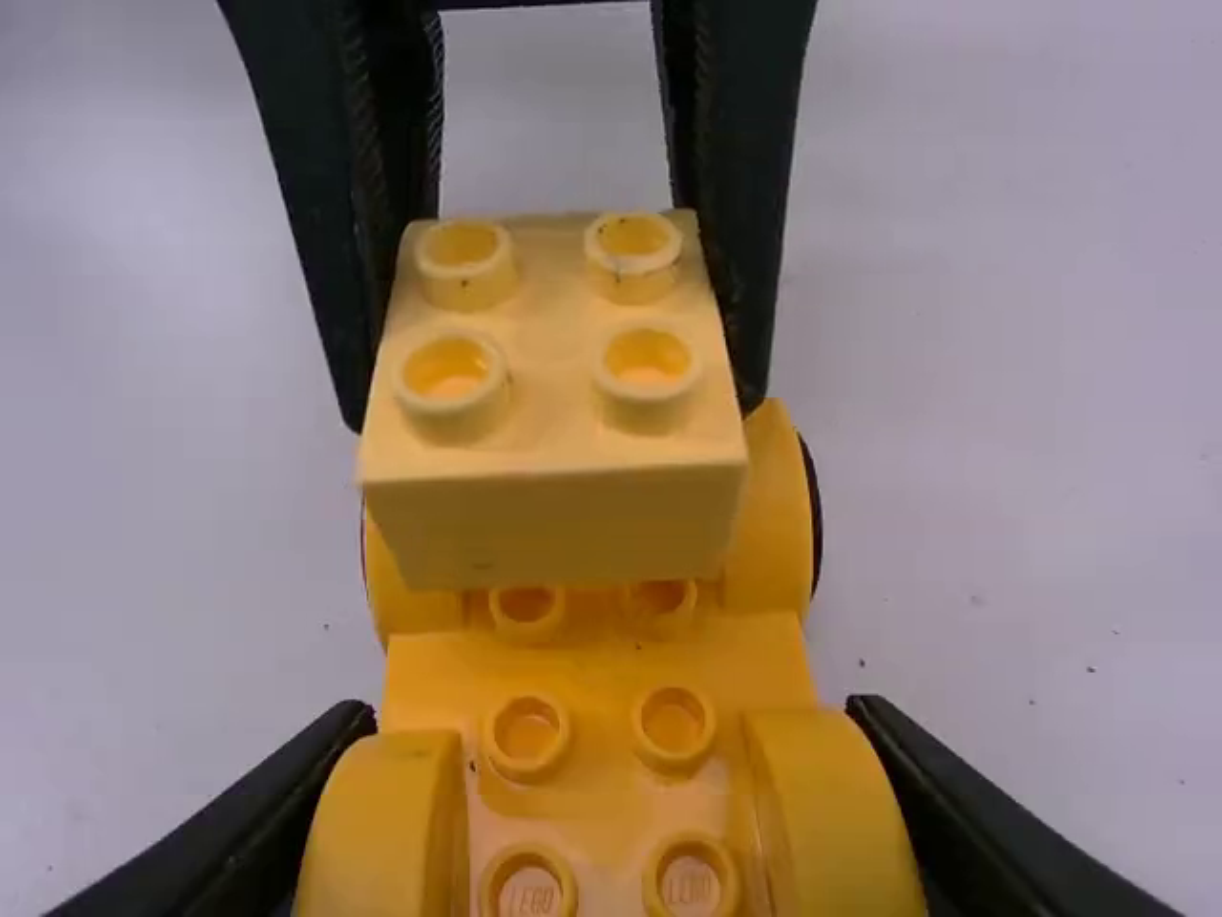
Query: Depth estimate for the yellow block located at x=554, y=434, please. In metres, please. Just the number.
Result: 0.066
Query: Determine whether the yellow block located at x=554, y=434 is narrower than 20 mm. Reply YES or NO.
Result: NO
